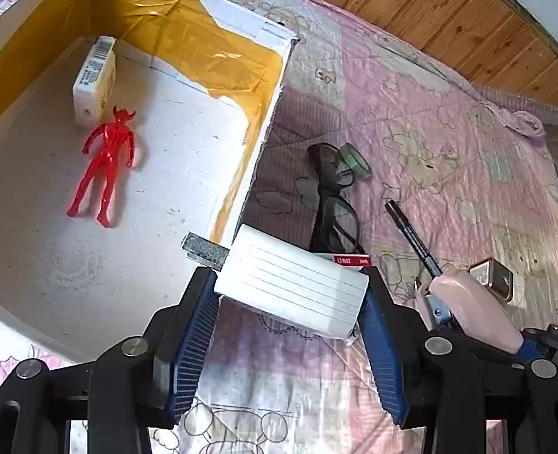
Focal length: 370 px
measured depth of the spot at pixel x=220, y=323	0.300 meters
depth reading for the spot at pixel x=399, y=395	0.074 meters
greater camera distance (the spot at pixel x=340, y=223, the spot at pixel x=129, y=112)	the spot at pixel x=340, y=223
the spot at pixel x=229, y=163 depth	0.365 meters
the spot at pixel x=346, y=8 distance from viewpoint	0.568 meters
